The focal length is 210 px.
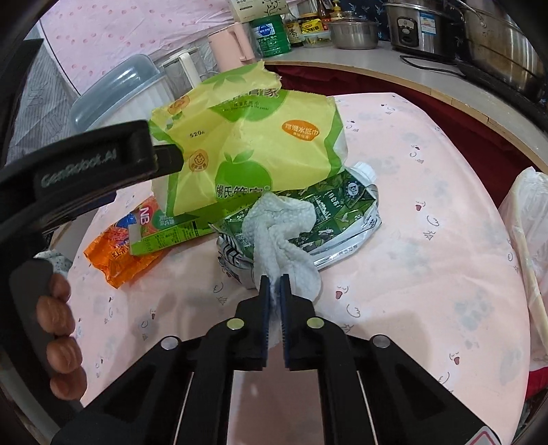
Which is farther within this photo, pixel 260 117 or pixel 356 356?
pixel 260 117

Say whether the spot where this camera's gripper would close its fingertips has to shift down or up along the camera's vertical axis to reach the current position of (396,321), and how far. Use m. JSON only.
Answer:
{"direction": "down", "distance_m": 0.024}

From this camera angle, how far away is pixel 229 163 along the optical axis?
0.145m

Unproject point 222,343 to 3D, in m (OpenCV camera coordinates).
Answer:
(-0.019, 0.040, 0.066)

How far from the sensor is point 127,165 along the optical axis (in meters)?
0.054

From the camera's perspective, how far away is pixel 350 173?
15.0 cm

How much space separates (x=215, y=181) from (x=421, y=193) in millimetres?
182

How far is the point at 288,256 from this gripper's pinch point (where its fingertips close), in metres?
0.022

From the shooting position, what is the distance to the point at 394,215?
0.522 feet

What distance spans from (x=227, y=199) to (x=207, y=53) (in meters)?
0.925

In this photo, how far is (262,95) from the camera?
127mm

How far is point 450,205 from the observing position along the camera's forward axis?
5.67 inches

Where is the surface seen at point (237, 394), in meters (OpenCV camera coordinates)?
(-0.027, 0.115, 0.114)

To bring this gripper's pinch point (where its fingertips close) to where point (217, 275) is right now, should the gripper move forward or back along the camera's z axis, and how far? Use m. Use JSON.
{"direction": "forward", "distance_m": 0.047}

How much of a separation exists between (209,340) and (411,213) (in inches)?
6.85

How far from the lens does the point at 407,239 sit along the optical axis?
144 mm

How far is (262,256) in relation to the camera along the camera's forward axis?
129 millimetres

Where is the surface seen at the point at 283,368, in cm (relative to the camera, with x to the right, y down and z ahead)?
(0.5, 9.2, 11.9)

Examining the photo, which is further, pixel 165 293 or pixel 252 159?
pixel 165 293

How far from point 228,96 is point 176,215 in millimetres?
109

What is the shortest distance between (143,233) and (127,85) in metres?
0.659

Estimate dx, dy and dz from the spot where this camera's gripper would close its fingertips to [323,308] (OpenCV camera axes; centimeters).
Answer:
(3.2, 1.7, 0.6)

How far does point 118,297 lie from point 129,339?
2.40 inches

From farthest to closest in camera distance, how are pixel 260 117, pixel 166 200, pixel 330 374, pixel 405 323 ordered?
pixel 166 200, pixel 260 117, pixel 405 323, pixel 330 374

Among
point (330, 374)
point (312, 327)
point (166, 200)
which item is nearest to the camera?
point (330, 374)

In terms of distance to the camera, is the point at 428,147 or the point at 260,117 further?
the point at 428,147

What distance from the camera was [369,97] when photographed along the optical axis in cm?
28.7
